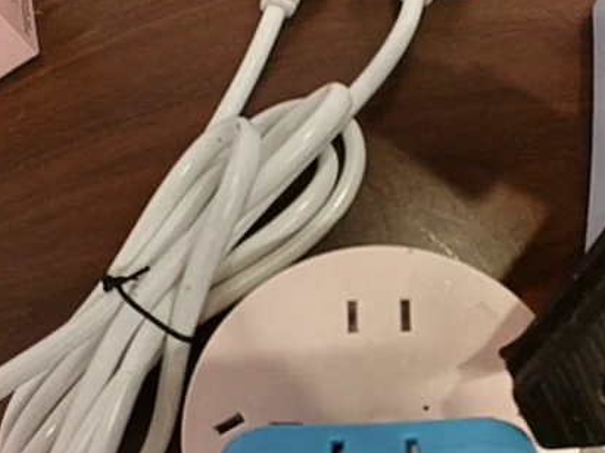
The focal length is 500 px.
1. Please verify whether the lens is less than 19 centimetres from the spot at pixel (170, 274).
yes
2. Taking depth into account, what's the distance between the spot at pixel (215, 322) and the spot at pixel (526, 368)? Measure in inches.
4 inches or so.
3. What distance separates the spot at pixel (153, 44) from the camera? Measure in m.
Its depth is about 0.18 metres.
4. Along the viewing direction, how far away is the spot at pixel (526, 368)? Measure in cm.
I'd say 8 centimetres.
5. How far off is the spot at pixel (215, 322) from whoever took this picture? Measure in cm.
The depth is 15 centimetres.
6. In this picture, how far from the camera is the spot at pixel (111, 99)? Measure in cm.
I'd estimate 17 centimetres.
